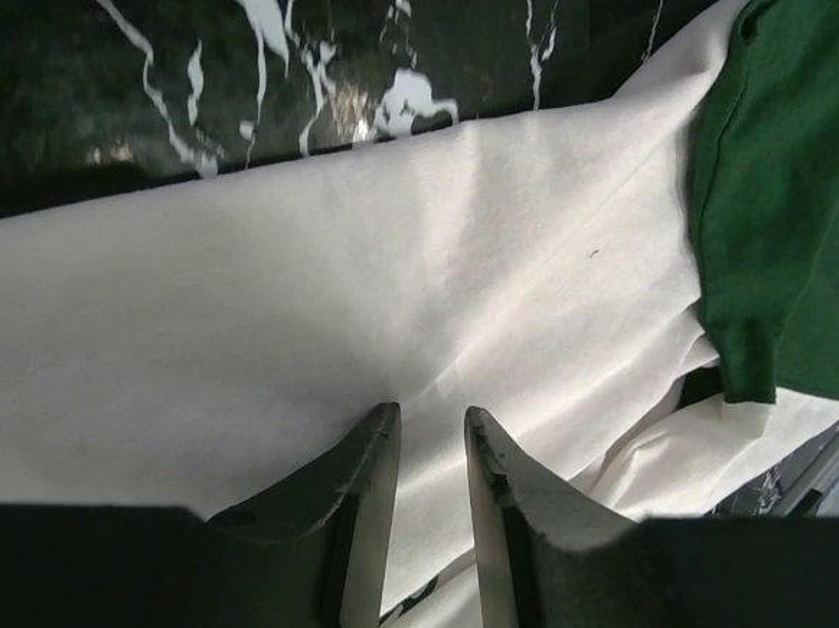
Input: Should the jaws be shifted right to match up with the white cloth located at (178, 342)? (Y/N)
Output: N
